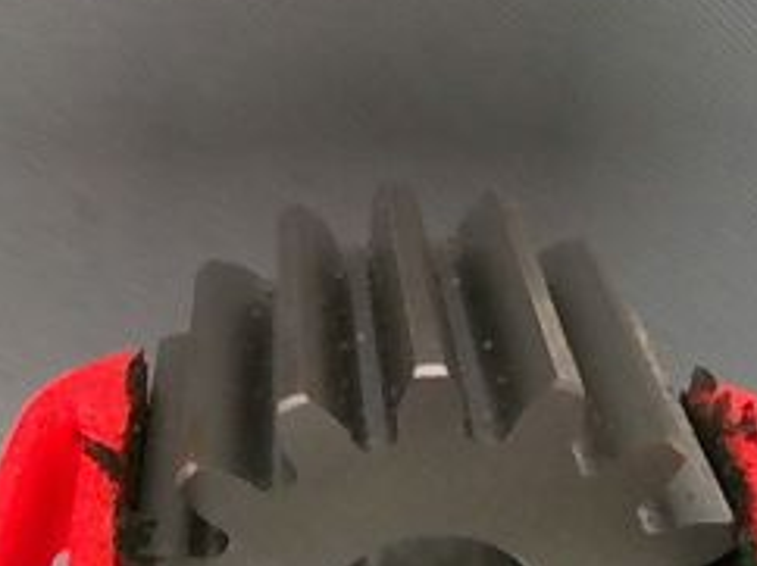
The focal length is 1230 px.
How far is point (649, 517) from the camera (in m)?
0.082
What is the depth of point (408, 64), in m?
0.184
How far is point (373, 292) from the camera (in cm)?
8.9
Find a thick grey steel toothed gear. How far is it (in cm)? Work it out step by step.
Pixel: (436, 508)
Endpoints: (142, 503), (724, 503)
Size in pixels = 724 - 142 = 582 px
Physical size ≈ 3.9 cm
Distance = focal length × physical size / size in pixels = 1230 × 3.9 / 582 = 8.2 cm
